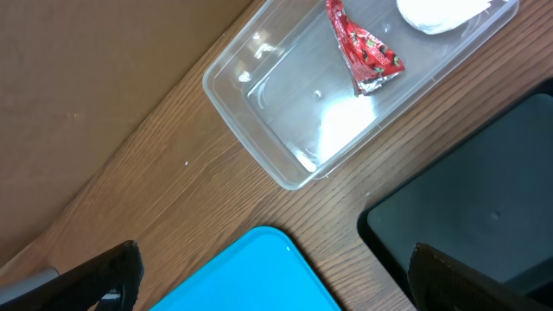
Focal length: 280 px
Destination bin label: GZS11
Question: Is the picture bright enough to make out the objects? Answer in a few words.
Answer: Yes, bright enough

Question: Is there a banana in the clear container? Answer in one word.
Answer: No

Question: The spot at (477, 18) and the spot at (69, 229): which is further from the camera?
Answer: spot at (69, 229)

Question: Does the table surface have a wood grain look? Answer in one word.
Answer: Yes

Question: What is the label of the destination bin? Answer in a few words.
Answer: GZS11

